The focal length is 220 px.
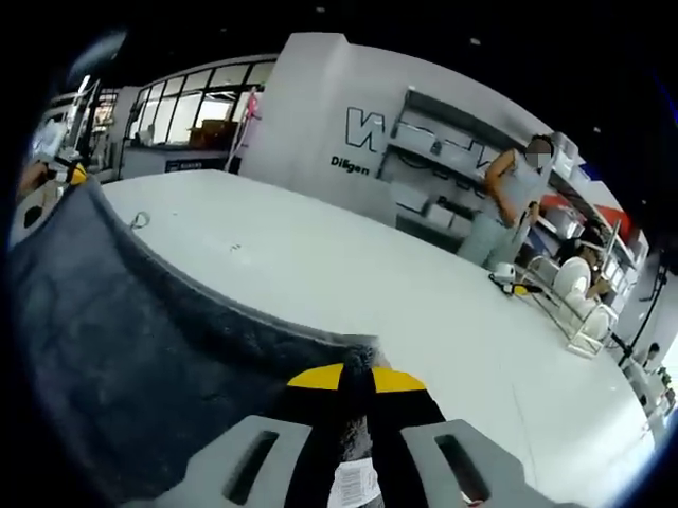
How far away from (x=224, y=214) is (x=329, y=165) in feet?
7.253

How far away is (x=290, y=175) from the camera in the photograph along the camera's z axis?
245.9 cm

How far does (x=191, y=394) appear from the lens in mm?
118

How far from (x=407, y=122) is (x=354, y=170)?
84.3 centimetres

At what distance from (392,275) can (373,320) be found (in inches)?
6.92

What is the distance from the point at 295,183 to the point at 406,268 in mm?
2381

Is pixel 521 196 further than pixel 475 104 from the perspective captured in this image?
No

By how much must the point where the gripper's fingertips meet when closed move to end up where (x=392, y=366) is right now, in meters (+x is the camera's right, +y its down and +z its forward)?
(0.035, 0.059, 0.104)

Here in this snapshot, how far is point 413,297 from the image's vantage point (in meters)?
0.398

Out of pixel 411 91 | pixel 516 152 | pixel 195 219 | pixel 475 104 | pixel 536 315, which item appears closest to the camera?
pixel 195 219

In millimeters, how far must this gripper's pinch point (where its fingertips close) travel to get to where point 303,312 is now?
155

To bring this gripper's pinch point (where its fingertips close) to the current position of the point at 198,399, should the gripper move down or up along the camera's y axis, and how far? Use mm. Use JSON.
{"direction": "down", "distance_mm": 46}

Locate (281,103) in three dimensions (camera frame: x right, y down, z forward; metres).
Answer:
(-0.834, -1.927, 2.078)

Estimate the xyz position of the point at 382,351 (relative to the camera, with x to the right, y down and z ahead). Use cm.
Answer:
(3.7, 10.3, 24.8)

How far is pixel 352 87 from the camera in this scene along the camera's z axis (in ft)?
6.583

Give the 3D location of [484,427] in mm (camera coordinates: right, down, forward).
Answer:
(149, 182, 168)

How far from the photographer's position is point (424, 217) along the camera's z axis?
6.736 feet

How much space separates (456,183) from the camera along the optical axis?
2.208 m

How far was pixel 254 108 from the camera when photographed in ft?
6.582

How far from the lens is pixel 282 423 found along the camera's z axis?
0.200 feet

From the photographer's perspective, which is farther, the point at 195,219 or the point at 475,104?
the point at 475,104

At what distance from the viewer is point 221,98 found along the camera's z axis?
269.9 centimetres

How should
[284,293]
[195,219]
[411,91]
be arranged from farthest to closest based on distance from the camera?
[411,91], [195,219], [284,293]

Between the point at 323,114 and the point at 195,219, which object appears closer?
the point at 195,219

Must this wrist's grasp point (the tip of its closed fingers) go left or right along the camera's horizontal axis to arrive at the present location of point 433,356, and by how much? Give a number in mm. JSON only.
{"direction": "right", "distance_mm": 98}

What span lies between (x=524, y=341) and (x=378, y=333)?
1.255 feet

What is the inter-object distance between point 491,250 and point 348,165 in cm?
176.6
